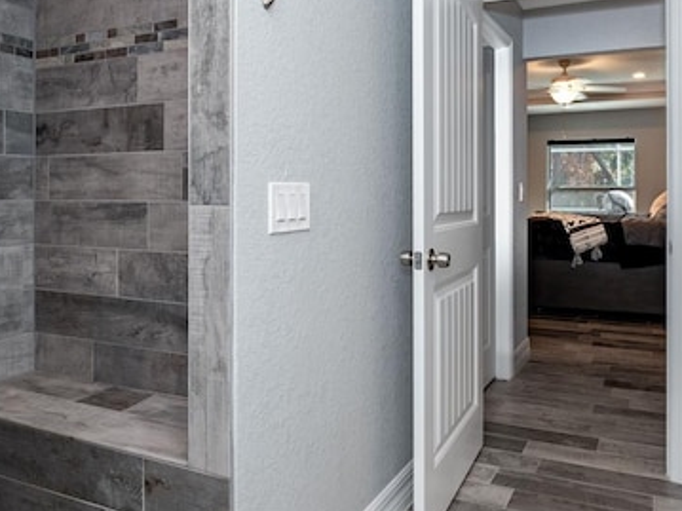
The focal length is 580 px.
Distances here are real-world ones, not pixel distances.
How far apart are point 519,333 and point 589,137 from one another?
6085 millimetres

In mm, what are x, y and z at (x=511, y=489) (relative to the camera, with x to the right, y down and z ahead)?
(667, 896, 2260)

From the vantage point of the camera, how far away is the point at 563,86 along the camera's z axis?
19.1 ft

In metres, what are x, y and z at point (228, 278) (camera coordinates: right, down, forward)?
(-0.24, 0.05, 1.35)

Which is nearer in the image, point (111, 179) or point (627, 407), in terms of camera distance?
point (111, 179)

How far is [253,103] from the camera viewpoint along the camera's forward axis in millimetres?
1370

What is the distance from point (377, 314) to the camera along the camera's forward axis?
2.01 metres

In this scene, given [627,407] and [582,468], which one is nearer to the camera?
[582,468]

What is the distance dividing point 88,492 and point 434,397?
100 cm

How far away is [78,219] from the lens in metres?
2.21

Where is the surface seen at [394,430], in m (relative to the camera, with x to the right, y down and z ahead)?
(0.20, 0.63, 2.16)

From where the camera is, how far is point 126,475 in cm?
155

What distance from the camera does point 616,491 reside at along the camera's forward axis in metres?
2.19

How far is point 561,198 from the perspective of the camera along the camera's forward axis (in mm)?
9010

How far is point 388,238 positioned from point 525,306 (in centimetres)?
223

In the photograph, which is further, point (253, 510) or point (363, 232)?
point (363, 232)

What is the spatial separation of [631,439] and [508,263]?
131cm

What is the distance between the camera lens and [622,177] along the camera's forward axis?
853cm

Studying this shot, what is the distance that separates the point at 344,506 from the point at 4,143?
66.7 inches

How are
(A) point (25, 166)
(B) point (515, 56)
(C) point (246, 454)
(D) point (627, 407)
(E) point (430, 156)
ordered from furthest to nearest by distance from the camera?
(B) point (515, 56)
(D) point (627, 407)
(A) point (25, 166)
(E) point (430, 156)
(C) point (246, 454)

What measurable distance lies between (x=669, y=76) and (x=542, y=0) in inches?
58.4

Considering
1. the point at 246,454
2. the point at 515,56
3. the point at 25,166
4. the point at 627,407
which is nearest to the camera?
the point at 246,454

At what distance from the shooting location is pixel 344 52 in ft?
5.68
